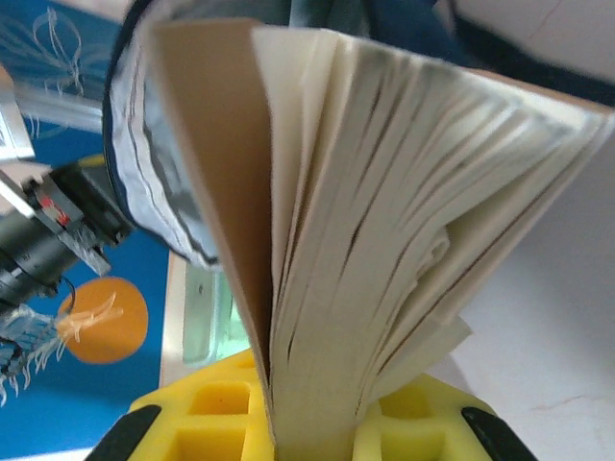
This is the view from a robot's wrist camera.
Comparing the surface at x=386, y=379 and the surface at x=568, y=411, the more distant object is the surface at x=568, y=411.
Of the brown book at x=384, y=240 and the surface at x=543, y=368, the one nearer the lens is the brown book at x=384, y=240.
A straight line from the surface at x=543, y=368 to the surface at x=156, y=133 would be 29.5 cm long.
